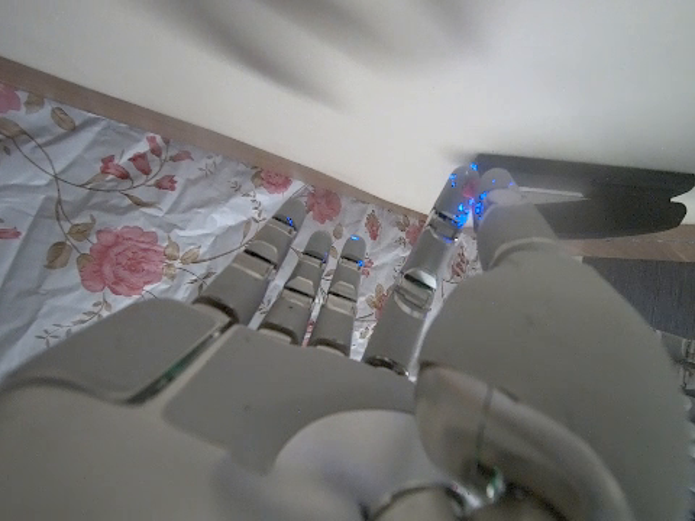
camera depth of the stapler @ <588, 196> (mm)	245
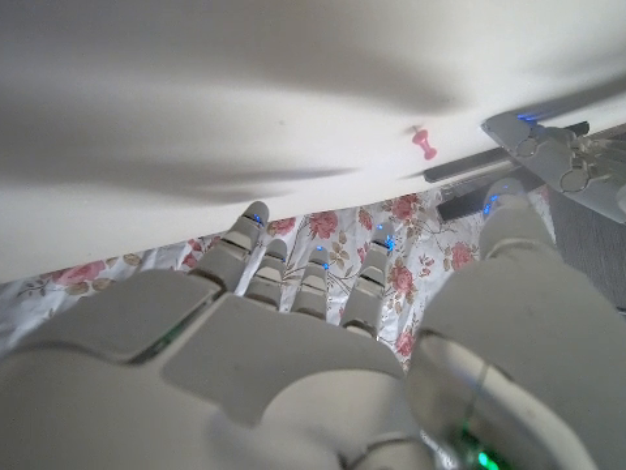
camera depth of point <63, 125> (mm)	89
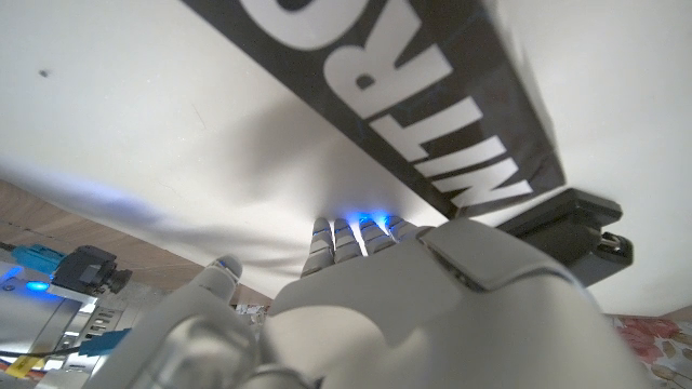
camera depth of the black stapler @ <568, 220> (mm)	146
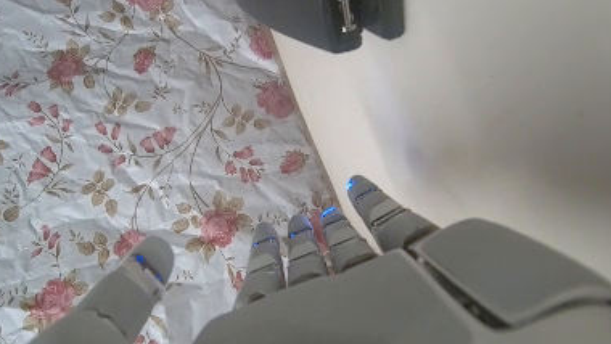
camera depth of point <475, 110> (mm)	154
